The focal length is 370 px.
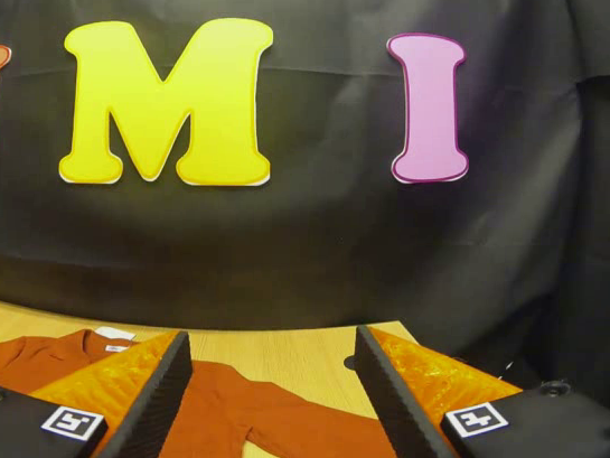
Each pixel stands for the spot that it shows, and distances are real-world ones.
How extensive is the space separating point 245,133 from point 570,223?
0.807 metres

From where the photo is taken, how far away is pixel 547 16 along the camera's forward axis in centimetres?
58.1

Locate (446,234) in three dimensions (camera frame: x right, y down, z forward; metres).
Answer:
(0.282, 0.020, 0.684)

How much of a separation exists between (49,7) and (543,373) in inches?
58.03

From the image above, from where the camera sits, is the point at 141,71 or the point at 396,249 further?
the point at 396,249

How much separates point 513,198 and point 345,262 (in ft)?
1.309

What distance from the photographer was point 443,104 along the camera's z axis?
0.609 m

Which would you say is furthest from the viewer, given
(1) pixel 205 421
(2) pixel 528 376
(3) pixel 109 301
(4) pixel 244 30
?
(2) pixel 528 376

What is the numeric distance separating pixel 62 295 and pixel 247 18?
71.1 cm

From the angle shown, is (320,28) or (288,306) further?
(288,306)

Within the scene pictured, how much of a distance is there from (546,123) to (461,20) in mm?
326

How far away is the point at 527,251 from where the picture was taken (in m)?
0.732

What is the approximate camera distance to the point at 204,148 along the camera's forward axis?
1.790ft

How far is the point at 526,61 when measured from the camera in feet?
2.006

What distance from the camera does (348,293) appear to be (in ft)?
2.291

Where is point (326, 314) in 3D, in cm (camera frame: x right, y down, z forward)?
(4.5, 19.6, 71.2)

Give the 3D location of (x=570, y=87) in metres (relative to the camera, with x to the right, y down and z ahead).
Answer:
(0.667, -0.348, 0.642)

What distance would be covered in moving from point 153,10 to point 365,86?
408 mm

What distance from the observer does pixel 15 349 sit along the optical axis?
18.63 inches

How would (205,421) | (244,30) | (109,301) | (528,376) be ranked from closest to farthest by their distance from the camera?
(205,421), (244,30), (109,301), (528,376)

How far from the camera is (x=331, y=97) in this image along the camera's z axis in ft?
1.872

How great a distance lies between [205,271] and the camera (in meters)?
0.626
